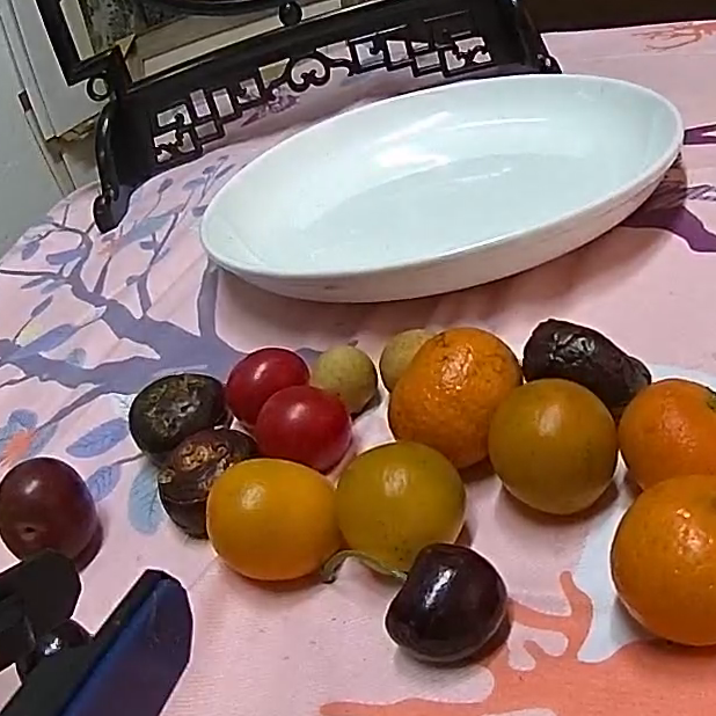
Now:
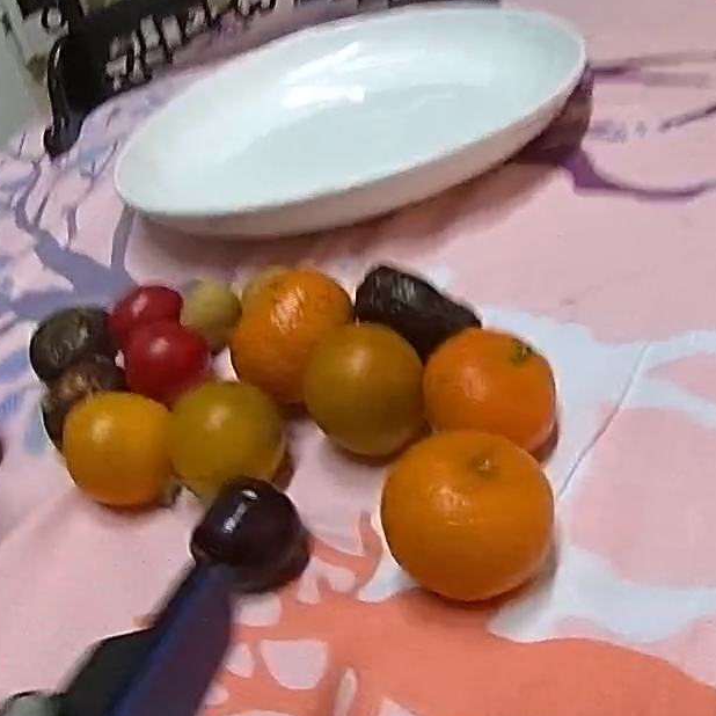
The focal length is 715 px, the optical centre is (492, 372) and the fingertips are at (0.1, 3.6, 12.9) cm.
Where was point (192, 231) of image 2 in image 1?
[302, 295]
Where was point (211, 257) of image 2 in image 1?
[319, 323]
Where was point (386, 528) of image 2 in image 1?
[617, 581]
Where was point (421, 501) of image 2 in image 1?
[663, 548]
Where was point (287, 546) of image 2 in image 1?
[494, 613]
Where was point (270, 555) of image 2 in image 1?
[475, 625]
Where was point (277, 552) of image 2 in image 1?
[483, 620]
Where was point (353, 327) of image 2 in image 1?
[532, 384]
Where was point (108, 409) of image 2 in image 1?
[256, 477]
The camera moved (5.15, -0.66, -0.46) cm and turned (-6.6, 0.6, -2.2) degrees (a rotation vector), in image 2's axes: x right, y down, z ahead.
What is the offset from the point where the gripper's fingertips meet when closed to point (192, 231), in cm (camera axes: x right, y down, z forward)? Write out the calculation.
In image 1: (302, 295)
Lens distortion: too large to triangulate
Estimated depth ≈ 28.4 cm
Right of the camera ≈ -12.9 cm
Down from the camera ≈ -6.1 cm
Offset = (right, down, depth) - fingertips = (-12.9, -6.1, 28.4) - (0.1, 3.6, 12.9) = (-13.0, -9.7, 15.5) cm
If I closed now, would that point be between the fingertips? no
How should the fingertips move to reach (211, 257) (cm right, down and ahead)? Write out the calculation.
In image 1: (319, 323)
Lens distortion: too large to triangulate
Estimated depth ≈ 30.9 cm
Right of the camera ≈ -13.0 cm
Down from the camera ≈ -5.3 cm
Offset = (right, down, depth) - fingertips = (-13.0, -5.3, 30.9) - (0.1, 3.6, 12.9) = (-13.1, -8.9, 18.0) cm
If I closed now, would that point be between the fingertips? no
